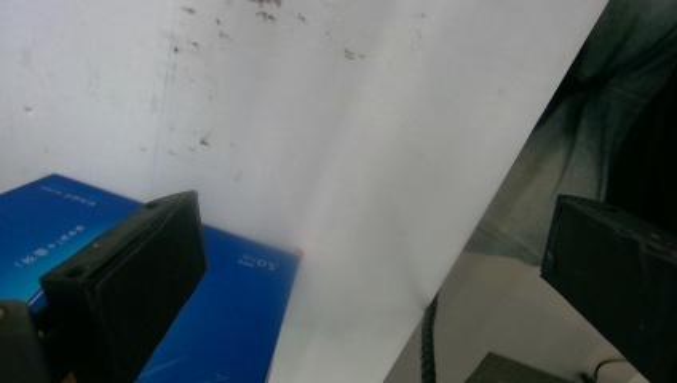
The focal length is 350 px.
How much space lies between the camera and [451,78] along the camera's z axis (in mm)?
272

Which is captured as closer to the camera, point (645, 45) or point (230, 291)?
point (230, 291)

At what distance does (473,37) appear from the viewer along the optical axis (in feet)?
0.85

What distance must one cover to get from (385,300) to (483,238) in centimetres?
15.5

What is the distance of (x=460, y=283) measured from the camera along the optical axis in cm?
109.5

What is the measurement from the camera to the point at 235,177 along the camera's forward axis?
31.4 cm

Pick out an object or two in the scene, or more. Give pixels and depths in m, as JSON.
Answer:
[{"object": "white sheet", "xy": [320, 144], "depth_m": 0.298}, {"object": "blue box", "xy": [232, 311], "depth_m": 0.255}]

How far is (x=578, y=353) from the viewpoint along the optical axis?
1.19m

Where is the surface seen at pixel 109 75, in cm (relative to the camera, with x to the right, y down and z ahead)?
(-19.0, -9.6, 28.5)

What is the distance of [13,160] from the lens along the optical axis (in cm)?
32.0

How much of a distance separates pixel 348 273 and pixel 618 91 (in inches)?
14.27

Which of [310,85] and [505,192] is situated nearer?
[310,85]

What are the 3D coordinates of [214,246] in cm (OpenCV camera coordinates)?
(-11.2, 4.9, 31.1)

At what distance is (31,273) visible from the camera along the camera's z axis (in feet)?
0.74

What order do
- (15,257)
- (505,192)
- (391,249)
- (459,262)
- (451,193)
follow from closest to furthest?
(15,257) → (451,193) → (391,249) → (505,192) → (459,262)

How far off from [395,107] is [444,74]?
45mm

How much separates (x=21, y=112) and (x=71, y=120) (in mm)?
44

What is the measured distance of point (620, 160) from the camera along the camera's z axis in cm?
38.3
